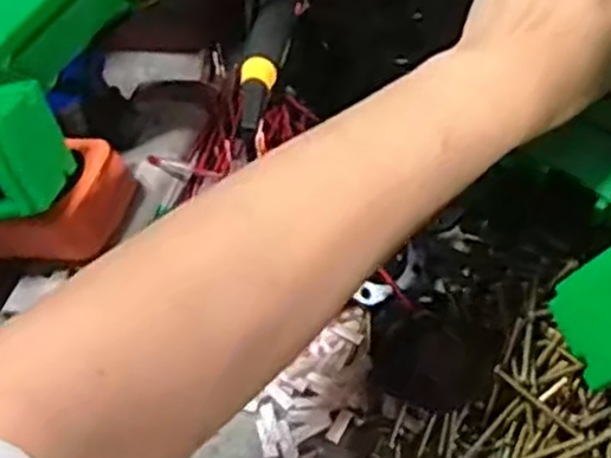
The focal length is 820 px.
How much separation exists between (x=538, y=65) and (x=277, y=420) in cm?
21.3

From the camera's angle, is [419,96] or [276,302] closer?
[276,302]

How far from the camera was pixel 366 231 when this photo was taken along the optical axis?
306 millimetres

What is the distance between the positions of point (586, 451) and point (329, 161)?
0.181m

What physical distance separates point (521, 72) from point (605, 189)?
0.088 m

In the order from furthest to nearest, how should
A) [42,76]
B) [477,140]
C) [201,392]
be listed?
[42,76] > [477,140] > [201,392]

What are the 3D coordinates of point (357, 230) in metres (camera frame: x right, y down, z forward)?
(0.019, 0.000, 0.303)

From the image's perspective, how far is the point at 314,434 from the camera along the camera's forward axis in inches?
16.16

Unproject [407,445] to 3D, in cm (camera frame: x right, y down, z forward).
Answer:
(5.1, 10.6, 40.0)

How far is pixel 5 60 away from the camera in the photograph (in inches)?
16.83

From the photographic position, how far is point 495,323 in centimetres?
41.5

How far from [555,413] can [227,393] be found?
0.177 m

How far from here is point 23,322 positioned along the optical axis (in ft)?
0.853

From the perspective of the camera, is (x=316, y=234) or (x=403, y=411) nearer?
(x=316, y=234)

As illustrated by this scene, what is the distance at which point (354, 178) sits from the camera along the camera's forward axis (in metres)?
0.313

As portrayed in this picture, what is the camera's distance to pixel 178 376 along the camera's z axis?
0.264 metres

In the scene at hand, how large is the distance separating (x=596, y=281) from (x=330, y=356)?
0.147 m

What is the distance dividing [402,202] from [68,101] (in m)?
0.249

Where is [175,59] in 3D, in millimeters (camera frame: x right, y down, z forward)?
(-90, -119, 591)

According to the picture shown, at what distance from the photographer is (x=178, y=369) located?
0.865ft

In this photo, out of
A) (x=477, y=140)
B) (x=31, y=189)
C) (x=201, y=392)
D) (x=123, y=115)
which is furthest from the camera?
(x=123, y=115)

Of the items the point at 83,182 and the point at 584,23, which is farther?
the point at 83,182

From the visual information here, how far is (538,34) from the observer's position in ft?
1.140
